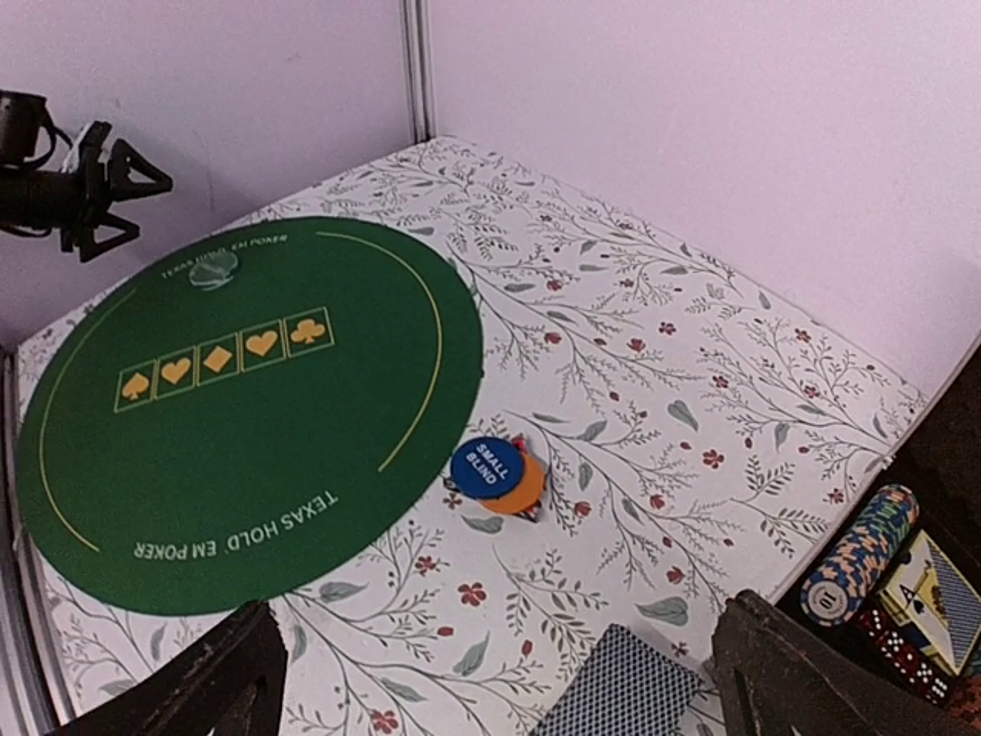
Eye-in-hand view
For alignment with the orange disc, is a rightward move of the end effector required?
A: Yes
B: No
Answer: A
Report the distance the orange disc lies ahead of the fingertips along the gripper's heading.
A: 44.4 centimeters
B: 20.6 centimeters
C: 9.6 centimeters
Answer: B
